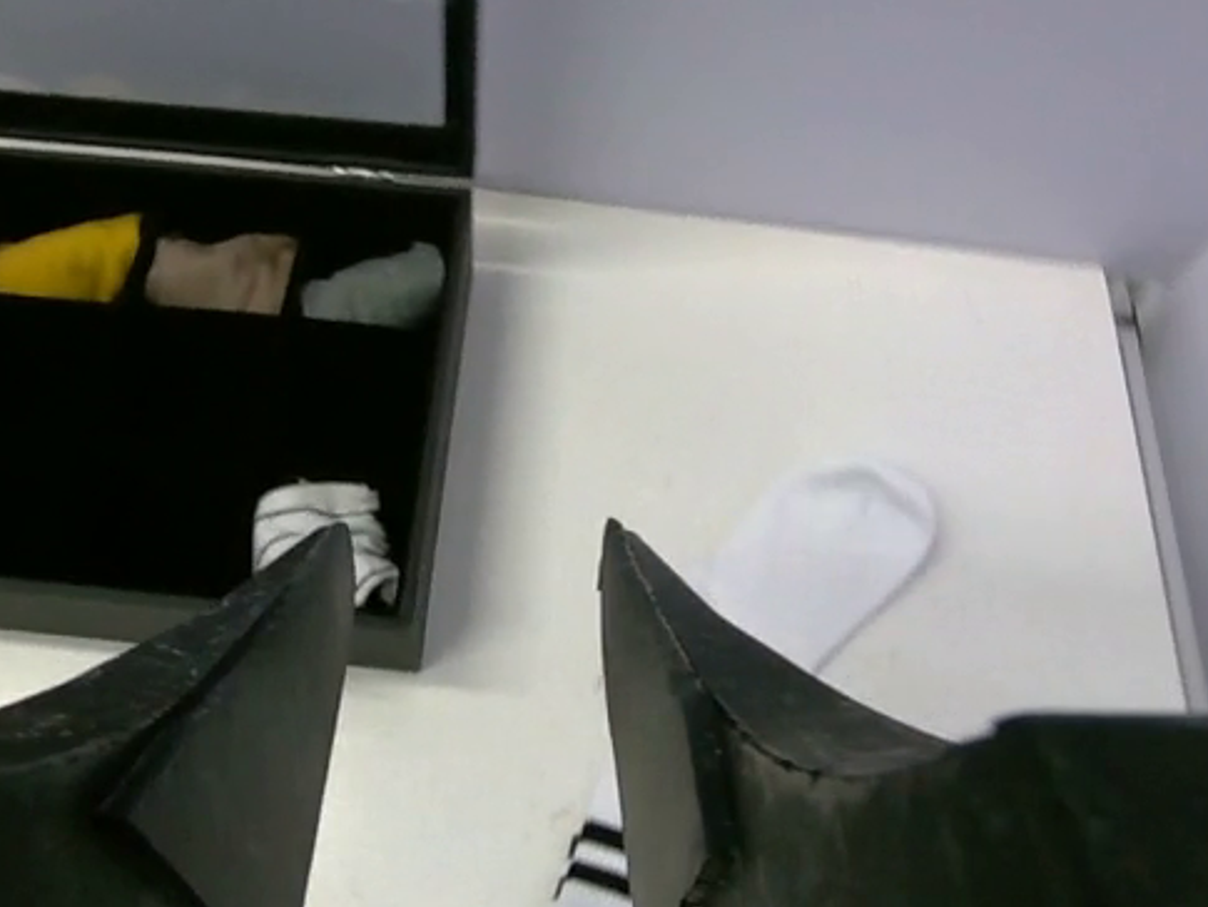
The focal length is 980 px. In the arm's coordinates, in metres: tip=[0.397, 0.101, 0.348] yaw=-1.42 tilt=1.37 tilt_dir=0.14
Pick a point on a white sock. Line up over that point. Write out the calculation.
White sock: pixel (292, 512)
Spot straight below the gripper: (488, 823)
Offset right in the picture ≈ -0.093 m
Offset up in the picture ≈ 0.131 m
Picture right, in the arm's axes = (cos(yaw), sin(yaw)) = (cos(-1.42), sin(-1.42)) = (0.150, -0.989)
Picture up, in the arm's axes = (-sin(yaw), cos(yaw)) = (0.989, 0.150)
Move = offset right · picture right + offset up · picture up = -0.093 · (0.150, -0.989) + 0.131 · (0.989, 0.150) = (0.116, 0.112) m
Goal = tip + move = (0.397, 0.101) + (0.116, 0.112) = (0.513, 0.213) m
Length of the move = √(0.116² + 0.112²) = 0.161 m
Already lined up (within 0.02 m)? 0.161 ≥ 0.02, so no
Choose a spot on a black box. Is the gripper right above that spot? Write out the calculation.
Black box: pixel (215, 68)
Spot straight below the gripper: (488, 823)
Offset right in the picture ≈ -0.141 m
Offset up in the picture ≈ 0.341 m
Picture right, in the arm's axes = (cos(yaw), sin(yaw)) = (cos(-1.42), sin(-1.42)) = (0.150, -0.989)
Picture up, in the arm's axes = (-sin(yaw), cos(yaw)) = (0.989, 0.150)
Move = offset right · picture right + offset up · picture up = -0.141 · (0.150, -0.989) + 0.341 · (0.989, 0.150) = (0.316, 0.191) m
Goal = tip + move = (0.397, 0.101) + (0.316, 0.191) = (0.713, 0.292) m
Length of the move = √(0.316² + 0.191²) = 0.369 m
Lined up (within 0.02 m)? 0.369 ≥ 0.02, so no
